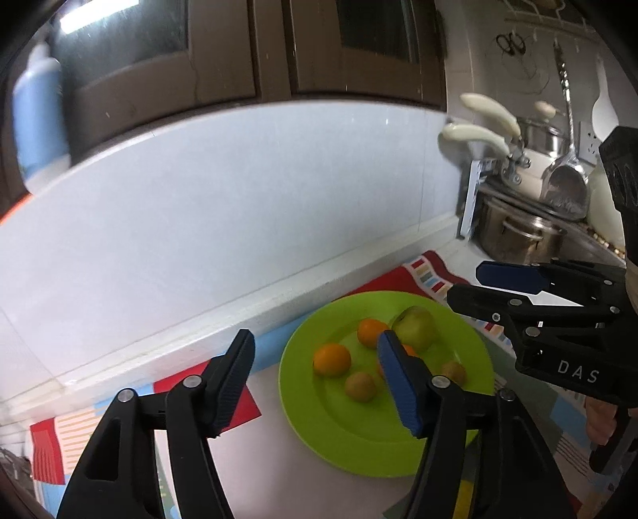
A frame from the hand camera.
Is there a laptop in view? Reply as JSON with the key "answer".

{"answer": "no"}

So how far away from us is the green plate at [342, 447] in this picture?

~0.161 m.

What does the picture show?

A kitchen counter with fruit on a green plate, black robot grippers in the foreground, and pots and utensils by the wall at the right.

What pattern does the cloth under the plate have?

It has a patchwork of multicoloured blocks and stripes.

